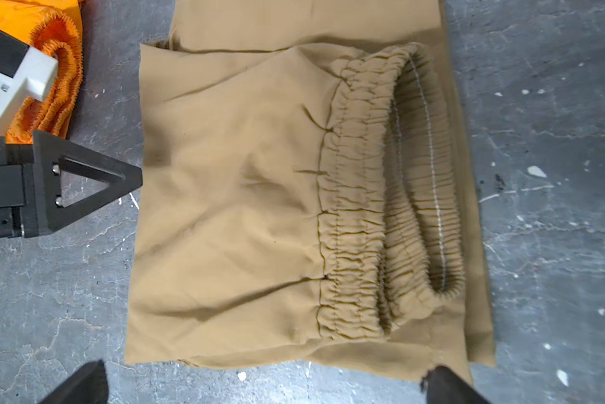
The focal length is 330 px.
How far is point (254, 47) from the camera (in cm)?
29.3
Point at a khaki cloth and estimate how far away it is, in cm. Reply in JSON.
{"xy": [308, 242], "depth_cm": 21.5}
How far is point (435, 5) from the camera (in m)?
0.22
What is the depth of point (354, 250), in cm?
20.0
